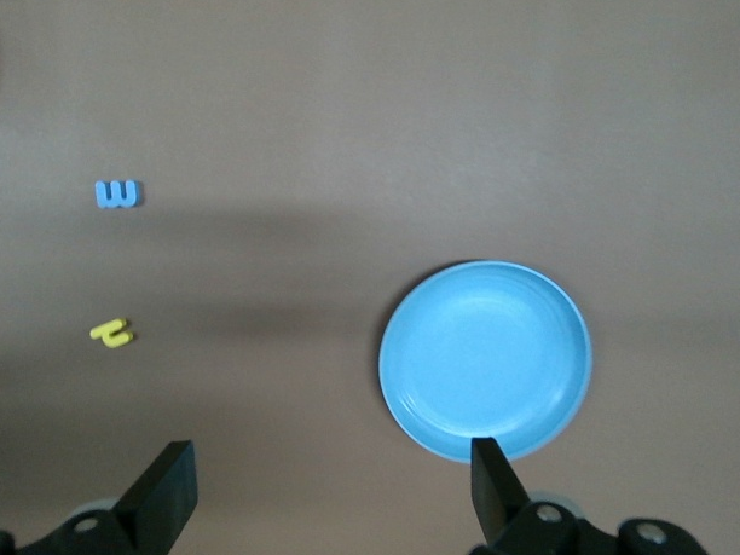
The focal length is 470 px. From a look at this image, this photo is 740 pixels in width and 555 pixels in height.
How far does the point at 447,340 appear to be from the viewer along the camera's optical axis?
1.479ft

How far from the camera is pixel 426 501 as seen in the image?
483 mm

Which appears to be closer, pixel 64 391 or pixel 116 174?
pixel 116 174

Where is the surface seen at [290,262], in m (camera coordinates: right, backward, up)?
(-0.075, -0.440, 0.014)

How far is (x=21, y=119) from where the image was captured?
16.33 inches

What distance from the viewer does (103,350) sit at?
0.45m

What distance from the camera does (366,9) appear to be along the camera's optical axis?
0.40m

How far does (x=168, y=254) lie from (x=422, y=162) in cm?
25.2

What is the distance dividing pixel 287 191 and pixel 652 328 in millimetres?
374

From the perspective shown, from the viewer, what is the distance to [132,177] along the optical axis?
16.71 inches

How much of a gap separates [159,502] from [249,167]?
347mm

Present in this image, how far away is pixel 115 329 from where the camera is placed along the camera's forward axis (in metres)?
0.44

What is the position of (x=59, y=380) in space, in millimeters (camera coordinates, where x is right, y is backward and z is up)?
(-307, -457, -102)

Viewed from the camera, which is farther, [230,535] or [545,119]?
[230,535]

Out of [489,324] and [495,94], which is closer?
[495,94]

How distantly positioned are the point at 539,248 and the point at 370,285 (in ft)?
0.54

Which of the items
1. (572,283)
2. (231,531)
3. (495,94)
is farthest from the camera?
(231,531)

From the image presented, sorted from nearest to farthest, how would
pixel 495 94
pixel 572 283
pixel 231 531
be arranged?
pixel 495 94 → pixel 572 283 → pixel 231 531

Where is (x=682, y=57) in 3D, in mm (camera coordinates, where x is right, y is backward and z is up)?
(277, -413, 195)

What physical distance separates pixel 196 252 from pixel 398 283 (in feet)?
0.63

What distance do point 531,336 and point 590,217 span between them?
12.5 centimetres

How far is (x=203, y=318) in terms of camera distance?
44.8 centimetres

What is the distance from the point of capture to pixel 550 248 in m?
0.44
